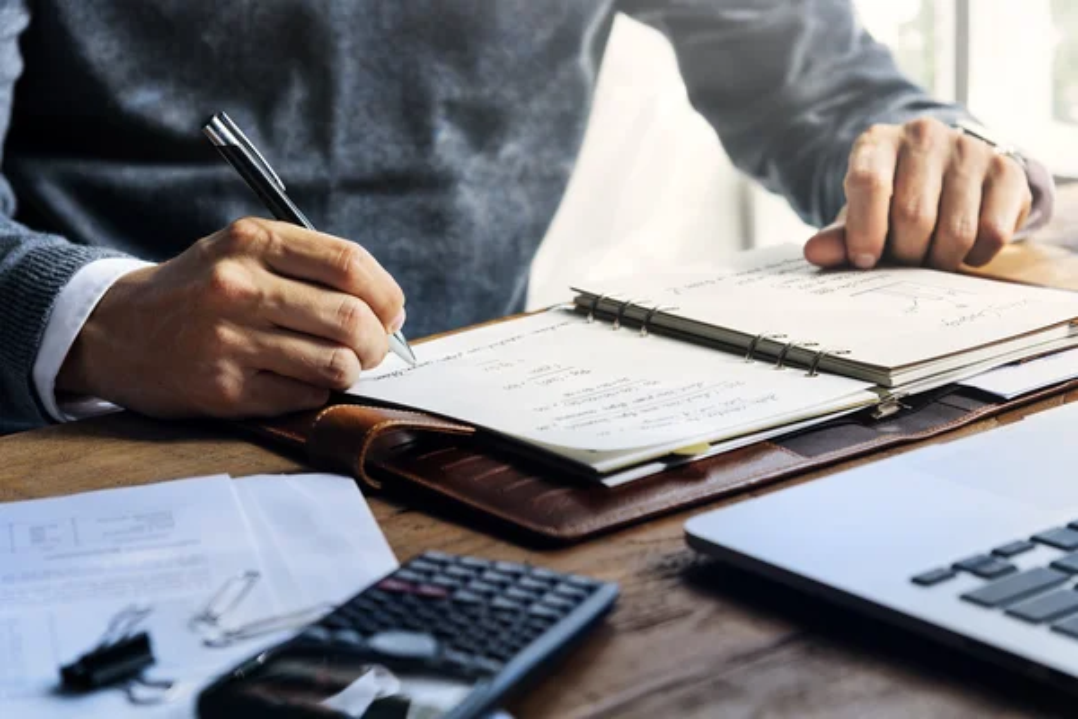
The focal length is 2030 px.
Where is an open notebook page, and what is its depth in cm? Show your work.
Position in the image: (600, 387)
Opposite edges: (367, 372), (877, 398)
Size in the image = √((877 - 367)² + (398 - 372)²) = 511 px
Physical size ≈ 19.0 cm
Depth = focal length × physical size / size in the image = 2030 × 19.0 / 511 = 75.5 cm
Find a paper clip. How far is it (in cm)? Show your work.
Position in the image: (252, 628)
Opposite edges: (191, 617), (333, 608)
Size in the image = √((333 - 191)² + (617 - 608)²) = 142 px
Physical size ≈ 4.2 cm
Depth = focal length × physical size / size in the image = 2030 × 4.2 / 142 = 60.0 cm
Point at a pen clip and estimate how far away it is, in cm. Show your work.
Position in the image: (241, 141)
Opposite edges: (211, 119), (282, 182)
Size in the image = √((282 - 211)² + (182 - 119)²) = 95 px
Physical size ≈ 3.8 cm
Depth = focal length × physical size / size in the image = 2030 × 3.8 / 95 = 81.2 cm
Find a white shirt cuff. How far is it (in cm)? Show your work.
Position in the image: (70, 329)
Opposite edges: (49, 416), (99, 259)
Size in the image = √((99 - 49)² + (416 - 259)²) = 165 px
Physical size ≈ 6.5 cm
Depth = focal length × physical size / size in the image = 2030 × 6.5 / 165 = 80.0 cm
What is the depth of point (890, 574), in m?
0.586
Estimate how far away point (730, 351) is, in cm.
80.0
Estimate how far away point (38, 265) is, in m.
0.822
